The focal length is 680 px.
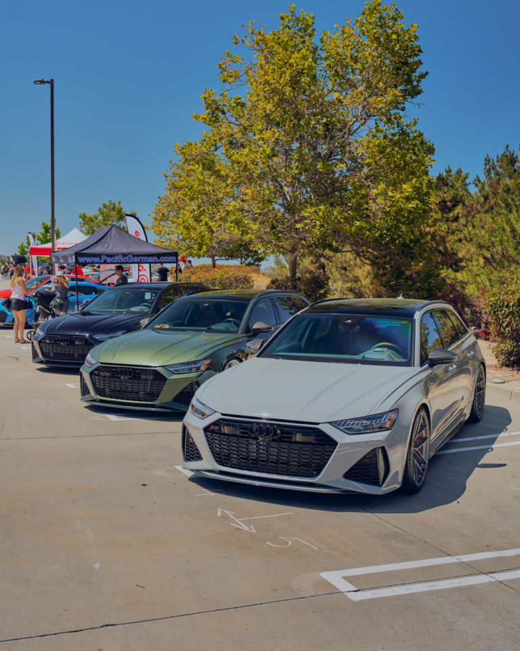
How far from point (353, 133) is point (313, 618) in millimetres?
17846

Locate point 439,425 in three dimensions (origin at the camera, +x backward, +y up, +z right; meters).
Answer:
(-6.17, -0.91, 1.63)

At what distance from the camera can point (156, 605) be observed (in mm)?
3457

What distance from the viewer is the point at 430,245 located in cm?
2072

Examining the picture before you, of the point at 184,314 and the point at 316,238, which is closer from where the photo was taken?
the point at 184,314

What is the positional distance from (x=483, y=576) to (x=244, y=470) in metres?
1.89

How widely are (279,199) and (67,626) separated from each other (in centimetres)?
1760

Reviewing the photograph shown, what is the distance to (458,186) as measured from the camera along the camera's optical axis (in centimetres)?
2500

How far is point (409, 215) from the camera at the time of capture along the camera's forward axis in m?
19.2

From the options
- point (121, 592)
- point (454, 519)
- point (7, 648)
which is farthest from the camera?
point (454, 519)

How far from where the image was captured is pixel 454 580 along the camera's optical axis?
3852 millimetres

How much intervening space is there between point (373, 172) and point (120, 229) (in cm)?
737

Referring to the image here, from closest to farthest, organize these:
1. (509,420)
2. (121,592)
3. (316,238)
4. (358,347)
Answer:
(121,592) < (358,347) < (509,420) < (316,238)

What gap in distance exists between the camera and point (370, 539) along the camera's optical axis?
4.44 meters

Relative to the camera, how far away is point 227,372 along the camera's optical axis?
6121 mm

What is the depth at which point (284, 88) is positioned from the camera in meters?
18.5

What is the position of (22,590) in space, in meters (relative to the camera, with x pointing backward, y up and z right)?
(-3.56, -1.39, -1.25)

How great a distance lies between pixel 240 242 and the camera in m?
23.7

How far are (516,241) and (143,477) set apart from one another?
14.3 metres

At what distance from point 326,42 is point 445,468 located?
16208 millimetres

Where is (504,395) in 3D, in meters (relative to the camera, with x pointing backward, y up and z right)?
(-10.18, -1.05, 3.68)

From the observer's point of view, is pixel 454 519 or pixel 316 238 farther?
pixel 316 238

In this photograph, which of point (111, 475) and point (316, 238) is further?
point (316, 238)
